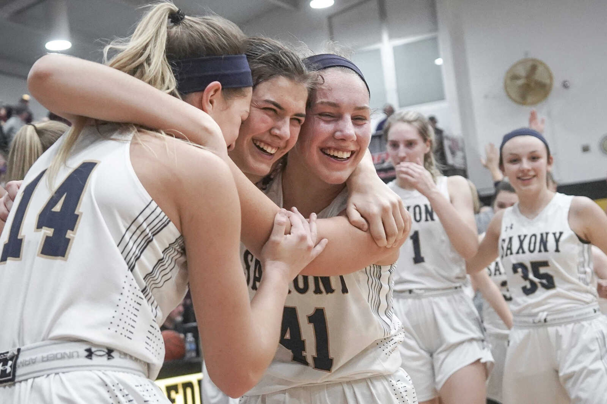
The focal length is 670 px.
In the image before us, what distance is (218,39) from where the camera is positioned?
198 centimetres

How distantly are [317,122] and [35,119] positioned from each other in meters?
8.87

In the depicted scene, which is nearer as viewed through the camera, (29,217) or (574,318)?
(29,217)

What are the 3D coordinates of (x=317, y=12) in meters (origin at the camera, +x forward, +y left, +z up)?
(13.12, -0.28, 3.74)

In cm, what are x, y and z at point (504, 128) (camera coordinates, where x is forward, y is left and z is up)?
(1235, -373, 136)

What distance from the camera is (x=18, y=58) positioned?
11164 mm

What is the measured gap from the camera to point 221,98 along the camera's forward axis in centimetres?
199

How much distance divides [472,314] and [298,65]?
2.99m

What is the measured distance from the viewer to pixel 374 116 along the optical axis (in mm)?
3184

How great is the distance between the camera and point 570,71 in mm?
12227

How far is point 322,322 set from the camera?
2.29m

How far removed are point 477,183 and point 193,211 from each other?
37.1ft

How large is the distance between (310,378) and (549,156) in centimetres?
347

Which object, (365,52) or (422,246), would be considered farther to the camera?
(365,52)

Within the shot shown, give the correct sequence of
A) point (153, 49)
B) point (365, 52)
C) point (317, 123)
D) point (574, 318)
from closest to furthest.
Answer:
1. point (153, 49)
2. point (317, 123)
3. point (574, 318)
4. point (365, 52)

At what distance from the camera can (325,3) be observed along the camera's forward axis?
12805 millimetres

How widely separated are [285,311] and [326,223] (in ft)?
1.36

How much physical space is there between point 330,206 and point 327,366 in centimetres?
60

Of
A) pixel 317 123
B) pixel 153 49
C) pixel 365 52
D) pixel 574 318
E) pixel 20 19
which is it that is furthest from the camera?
pixel 365 52

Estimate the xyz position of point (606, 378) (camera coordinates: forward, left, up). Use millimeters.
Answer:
(4281, -1949, -1136)

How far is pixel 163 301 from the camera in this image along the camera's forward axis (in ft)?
5.19

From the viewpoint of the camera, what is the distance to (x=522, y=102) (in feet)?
40.5

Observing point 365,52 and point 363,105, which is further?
point 365,52
